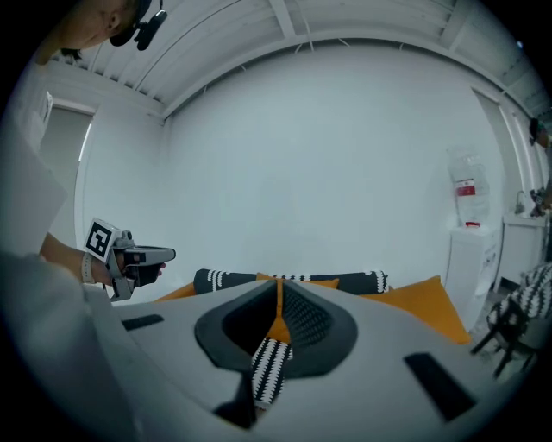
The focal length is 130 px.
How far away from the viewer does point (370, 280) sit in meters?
0.65

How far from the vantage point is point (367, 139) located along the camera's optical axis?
679 millimetres

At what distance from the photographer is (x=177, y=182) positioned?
1.26 metres

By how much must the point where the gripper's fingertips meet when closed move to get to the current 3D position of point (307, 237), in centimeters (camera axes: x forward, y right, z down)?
(72.3, 19.5, 7.6)

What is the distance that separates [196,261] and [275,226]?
3.109 feet

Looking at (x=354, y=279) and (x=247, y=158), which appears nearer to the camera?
(x=354, y=279)

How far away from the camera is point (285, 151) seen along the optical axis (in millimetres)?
856

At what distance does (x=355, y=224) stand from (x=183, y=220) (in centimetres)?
158.1

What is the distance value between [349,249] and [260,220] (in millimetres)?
630

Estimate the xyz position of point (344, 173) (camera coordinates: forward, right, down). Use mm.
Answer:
(743, 413, -276)

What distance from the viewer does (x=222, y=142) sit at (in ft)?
3.39

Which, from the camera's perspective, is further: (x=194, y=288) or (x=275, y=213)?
(x=194, y=288)

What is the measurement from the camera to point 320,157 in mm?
786

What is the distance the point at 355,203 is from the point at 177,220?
5.628 ft

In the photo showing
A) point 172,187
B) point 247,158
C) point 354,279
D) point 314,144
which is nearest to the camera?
point 354,279

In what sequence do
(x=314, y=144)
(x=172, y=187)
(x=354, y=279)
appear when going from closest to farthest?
(x=354, y=279) → (x=314, y=144) → (x=172, y=187)

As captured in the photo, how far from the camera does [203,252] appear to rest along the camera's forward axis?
3.708 feet

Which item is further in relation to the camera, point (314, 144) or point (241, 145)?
point (241, 145)

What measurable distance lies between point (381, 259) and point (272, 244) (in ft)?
2.43

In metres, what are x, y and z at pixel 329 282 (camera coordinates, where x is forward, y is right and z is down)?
(0.627, 0.274, 0.346)

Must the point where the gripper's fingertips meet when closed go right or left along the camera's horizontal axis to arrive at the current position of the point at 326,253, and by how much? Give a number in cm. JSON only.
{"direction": "right", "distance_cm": 31.5}

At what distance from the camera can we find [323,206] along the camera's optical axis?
0.79m

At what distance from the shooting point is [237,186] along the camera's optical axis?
3.239ft

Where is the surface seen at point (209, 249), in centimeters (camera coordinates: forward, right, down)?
(110.2, -64.2, 29.5)

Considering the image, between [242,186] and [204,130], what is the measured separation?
2.814 feet

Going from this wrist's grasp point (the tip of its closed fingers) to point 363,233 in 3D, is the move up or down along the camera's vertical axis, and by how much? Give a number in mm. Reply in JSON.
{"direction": "down", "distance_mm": 43}

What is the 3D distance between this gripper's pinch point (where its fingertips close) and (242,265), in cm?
98.8
